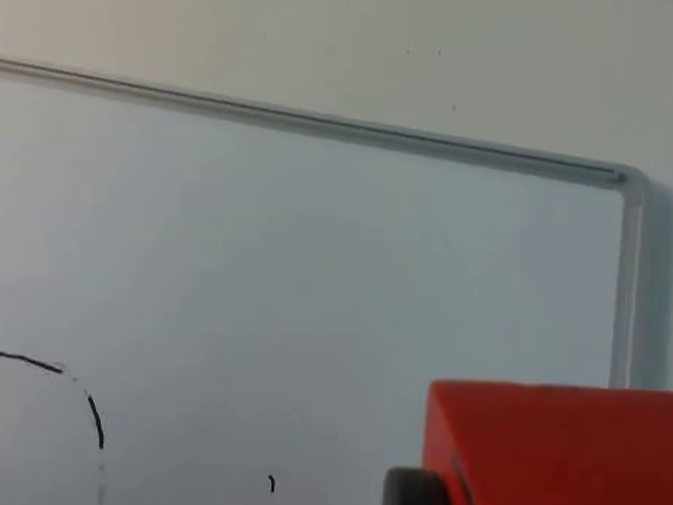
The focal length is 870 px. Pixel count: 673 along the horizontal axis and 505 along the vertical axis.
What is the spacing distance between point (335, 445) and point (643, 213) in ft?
0.730

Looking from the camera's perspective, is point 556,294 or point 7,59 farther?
point 7,59

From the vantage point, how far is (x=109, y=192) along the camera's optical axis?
51.1cm

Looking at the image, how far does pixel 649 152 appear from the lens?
537 mm

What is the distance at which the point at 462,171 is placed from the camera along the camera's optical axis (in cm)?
52.3

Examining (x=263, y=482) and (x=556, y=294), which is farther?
(x=556, y=294)

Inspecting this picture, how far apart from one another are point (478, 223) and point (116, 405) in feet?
0.746

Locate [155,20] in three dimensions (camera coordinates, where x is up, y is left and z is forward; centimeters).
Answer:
(14.9, 11.6, 56.8)

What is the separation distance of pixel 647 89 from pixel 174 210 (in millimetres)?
297

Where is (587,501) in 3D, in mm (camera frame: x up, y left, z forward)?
(-25, -25, 90)

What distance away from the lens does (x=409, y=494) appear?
4.17 inches

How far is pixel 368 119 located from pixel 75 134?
177 millimetres

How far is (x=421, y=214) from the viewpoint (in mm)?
511

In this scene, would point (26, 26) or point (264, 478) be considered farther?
point (26, 26)

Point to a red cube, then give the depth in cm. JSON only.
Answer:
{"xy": [593, 482], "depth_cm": 9.4}

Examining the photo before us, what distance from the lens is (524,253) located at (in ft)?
1.651

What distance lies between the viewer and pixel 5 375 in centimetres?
46.3

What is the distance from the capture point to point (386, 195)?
1.691 ft
